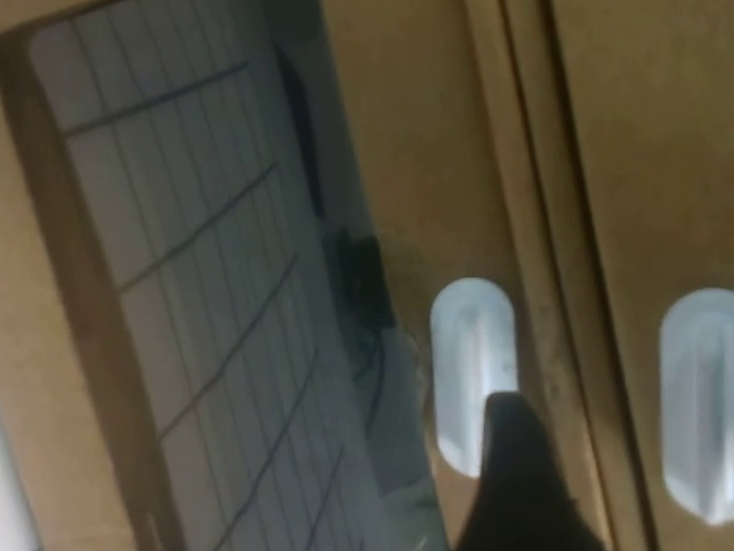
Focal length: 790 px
Depth to pixel (x=55, y=395), please. Use mm. Just the number. 189
What's the spatial distance between pixel (x=453, y=477) and pixel (x=412, y=63) (mm)? Just the number. 81
What's the additional depth of pixel (x=115, y=475) compared with pixel (x=453, y=477) (mm)? Just the number. 28
Determine whether pixel (x=704, y=317) is positioned at a distance of less than 60 millimeters from the camera. No
